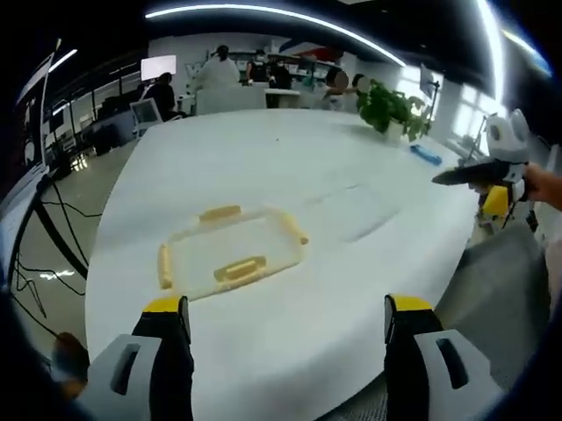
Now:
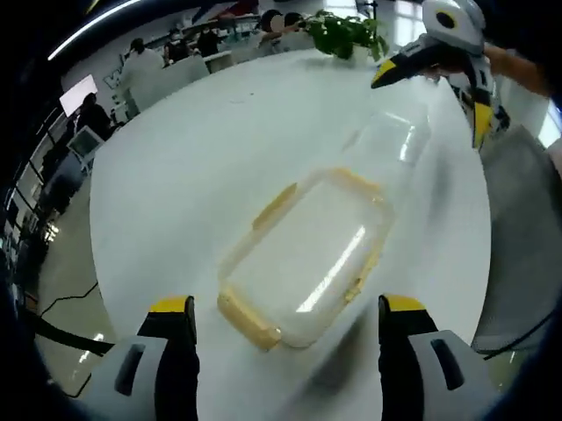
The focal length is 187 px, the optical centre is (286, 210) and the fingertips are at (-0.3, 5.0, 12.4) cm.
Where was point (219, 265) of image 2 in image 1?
[172, 234]
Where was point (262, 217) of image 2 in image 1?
[207, 217]
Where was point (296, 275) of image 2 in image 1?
[206, 261]
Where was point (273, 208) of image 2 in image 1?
[216, 214]
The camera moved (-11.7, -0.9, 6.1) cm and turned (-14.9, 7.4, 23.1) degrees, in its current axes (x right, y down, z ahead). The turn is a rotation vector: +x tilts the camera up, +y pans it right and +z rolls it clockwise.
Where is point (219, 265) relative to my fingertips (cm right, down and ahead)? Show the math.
Match in image 1: (172, 234)
Lens distortion: too large to triangulate
Depth by eye ≈ 16.8 cm
Right of the camera ≈ -6.6 cm
Down from the camera ≈ 5.3 cm
Offset = (right, down, depth) − fingertips = (-6.6, 5.3, 16.8) − (-0.3, 5.0, 12.4) = (-6.3, 0.3, 4.4) cm
Between the fingers? no
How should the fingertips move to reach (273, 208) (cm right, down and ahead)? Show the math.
Match in image 1: (216, 214)
Lens distortion: small
Without the rotation = (216, 214) rotated by (14.9, -7.4, -23.1) degrees = (185, 199)
Parallax in x = 185 − 273 = -88 px
Pixels from centre = 185 − 286 = -101 px
Depth = (focal length × move right − pixels from centre × move ahead) ÷ parallax = (187 × (-11.7) − (-101) × 6.1) ÷ (-88) = (-2187.9 − (-616.1)) ÷ (-88) = -1571.8 ÷ (-88) = 17.9 cm
Right of the camera = (x − centre x) × depth ÷ focal length = (273 − 286) × 17.9 ÷ 187 = -1.2 cm
Down from the camera = (y − centre y) × depth ÷ focal length = (208 − 210) × 17.9 ÷ 187 = -0.2 cm
Offset = (right, down, depth) − fingertips = (-1.2, -0.2, 17.9) − (-0.3, 5.0, 12.4) = (-0.9, -5.2, 5.5) cm
Between the fingers? no
